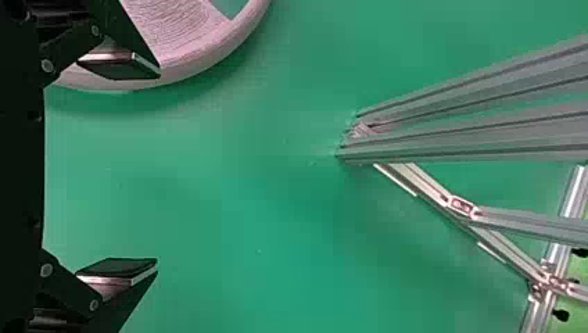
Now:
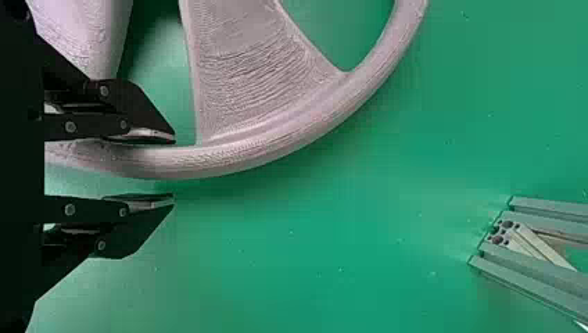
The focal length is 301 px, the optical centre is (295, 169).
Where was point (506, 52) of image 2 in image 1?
[345, 13]
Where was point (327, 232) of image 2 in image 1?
[233, 136]
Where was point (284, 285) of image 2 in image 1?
[206, 175]
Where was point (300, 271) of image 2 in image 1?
[216, 164]
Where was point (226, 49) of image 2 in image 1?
[145, 0]
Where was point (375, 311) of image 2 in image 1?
[273, 191]
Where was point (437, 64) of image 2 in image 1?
[299, 20]
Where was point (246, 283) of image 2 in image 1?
[176, 175]
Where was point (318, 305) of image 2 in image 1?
[232, 189]
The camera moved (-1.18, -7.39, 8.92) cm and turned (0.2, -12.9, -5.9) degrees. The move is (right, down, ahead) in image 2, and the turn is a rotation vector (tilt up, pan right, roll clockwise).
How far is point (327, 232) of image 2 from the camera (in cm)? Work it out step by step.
Match in image 1: (233, 136)
Lens distortion: small
Without the rotation = (233, 136) rotated by (-0.2, 12.9, 5.9) degrees = (305, 135)
Disparity in y = 135 − 232 = -97 px
Pixels from centre = 135 − 169 = -34 px
Depth = (focal length × move down − pixels from centre × move ahead) ÷ disparity = (301 × (-7.39) − (-34) × 8.92) ÷ (-97) = (-2224.39 − (-303.28)) ÷ (-97) = -1921.11 ÷ (-97) = 19.8 cm
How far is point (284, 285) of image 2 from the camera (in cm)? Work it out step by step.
Match in image 1: (206, 175)
Lens distortion: small
Without the rotation = (206, 175) rotated by (-0.2, 12.9, 5.9) degrees = (276, 170)
Disparity in y = 170 − 285 = -115 px
Pixels from centre = 170 − 169 = 1 px
Depth = (focal length × move down − pixels from centre × move ahead) ÷ disparity = (301 × (-7.39) − 1 × 8.92) ÷ (-115) = (-2224.39 − 8.92) ÷ (-115) = -2233.31 ÷ (-115) = 19.4 cm
